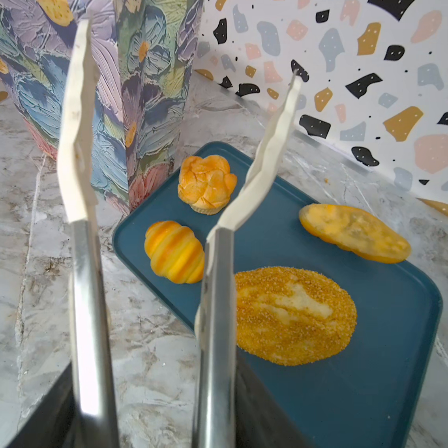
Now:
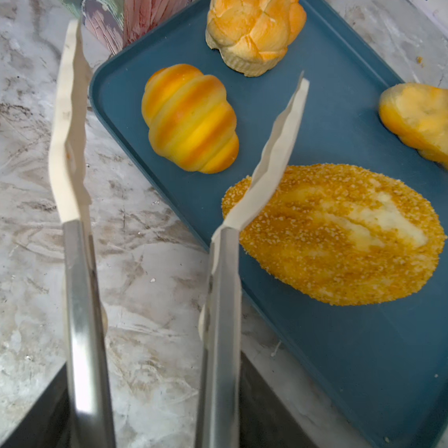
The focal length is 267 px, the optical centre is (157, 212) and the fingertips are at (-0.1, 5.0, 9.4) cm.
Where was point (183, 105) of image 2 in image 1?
[169, 245]
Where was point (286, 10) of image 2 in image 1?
[222, 180]
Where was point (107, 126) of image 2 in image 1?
[124, 261]
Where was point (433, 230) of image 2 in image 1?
[338, 303]
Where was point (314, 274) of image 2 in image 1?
[264, 344]
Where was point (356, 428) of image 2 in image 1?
out of view
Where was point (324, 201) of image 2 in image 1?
[259, 295]
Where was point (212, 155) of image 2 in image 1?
[192, 272]
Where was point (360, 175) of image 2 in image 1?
[282, 274]
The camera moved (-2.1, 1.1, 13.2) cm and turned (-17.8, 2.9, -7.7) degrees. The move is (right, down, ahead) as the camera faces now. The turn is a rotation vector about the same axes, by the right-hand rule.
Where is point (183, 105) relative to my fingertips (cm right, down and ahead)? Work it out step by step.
Match in image 1: (169, 245)
Lens distortion: small, but non-square pixels can throw off triangulation
Depth by eye: about 18.7 cm
Right of the camera: about 1.9 cm
Down from the camera: about -7.1 cm
From the fingertips = (right, down, depth) - fingertips = (1.9, -7.1, 18.7) - (-0.1, 5.0, 9.4) = (2.0, -12.1, 9.3) cm
If I closed now, would that point be between the fingertips? no
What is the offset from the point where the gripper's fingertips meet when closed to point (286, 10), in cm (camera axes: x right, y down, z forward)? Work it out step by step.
Match in image 1: (222, 180)
Lens distortion: small, but non-square pixels can throw off triangulation
Depth by eye: about 21.9 cm
Right of the camera: about 10.7 cm
Down from the camera: about -15.7 cm
From the fingertips = (right, down, depth) - fingertips = (10.7, -15.7, 21.9) - (-0.1, 5.0, 9.4) = (10.8, -20.7, 12.5) cm
If I closed now, would that point be between the fingertips? no
